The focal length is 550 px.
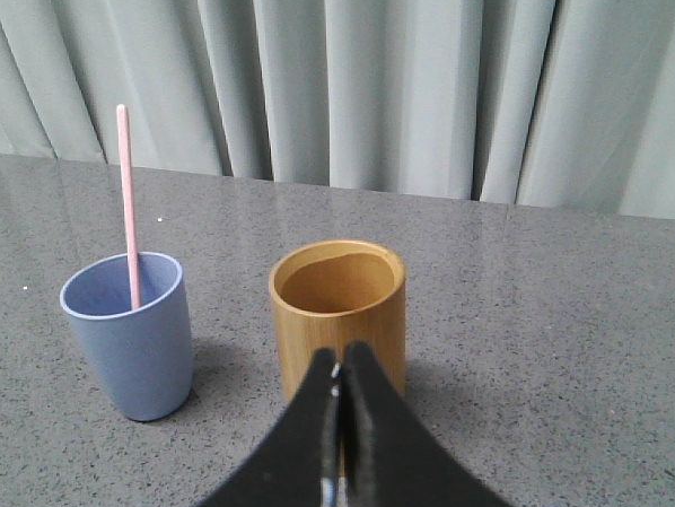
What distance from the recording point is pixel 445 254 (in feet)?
1.920

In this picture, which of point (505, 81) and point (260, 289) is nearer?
point (260, 289)

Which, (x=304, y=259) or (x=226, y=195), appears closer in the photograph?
(x=304, y=259)

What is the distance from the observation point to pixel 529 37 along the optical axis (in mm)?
575

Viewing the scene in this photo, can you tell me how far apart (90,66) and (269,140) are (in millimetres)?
281

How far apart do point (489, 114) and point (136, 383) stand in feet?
1.599

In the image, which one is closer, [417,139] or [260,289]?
[260,289]

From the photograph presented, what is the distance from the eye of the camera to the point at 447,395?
0.417 meters

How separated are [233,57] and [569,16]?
1.310 ft

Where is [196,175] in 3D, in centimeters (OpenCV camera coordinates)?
(-20.2, -11.2, 79.9)

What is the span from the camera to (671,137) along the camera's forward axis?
614 millimetres

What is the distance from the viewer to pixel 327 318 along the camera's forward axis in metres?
0.293

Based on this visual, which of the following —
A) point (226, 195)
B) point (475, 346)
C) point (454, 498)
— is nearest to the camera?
point (454, 498)

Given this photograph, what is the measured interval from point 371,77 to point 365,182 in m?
0.138

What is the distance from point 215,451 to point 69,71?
2.096ft

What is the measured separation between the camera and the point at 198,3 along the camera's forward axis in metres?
0.692

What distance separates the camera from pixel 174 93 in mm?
744

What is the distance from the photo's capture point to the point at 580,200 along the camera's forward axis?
2.187 feet

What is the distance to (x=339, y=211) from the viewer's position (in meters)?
0.681

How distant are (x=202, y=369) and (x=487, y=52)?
0.459 meters

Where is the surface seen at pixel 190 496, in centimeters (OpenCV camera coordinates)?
(-9.2, 15.1, 35.6)

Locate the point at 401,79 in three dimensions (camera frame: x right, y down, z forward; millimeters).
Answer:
(78, -211, 670)

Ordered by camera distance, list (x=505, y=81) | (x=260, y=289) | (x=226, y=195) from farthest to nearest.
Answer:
1. (x=226, y=195)
2. (x=505, y=81)
3. (x=260, y=289)
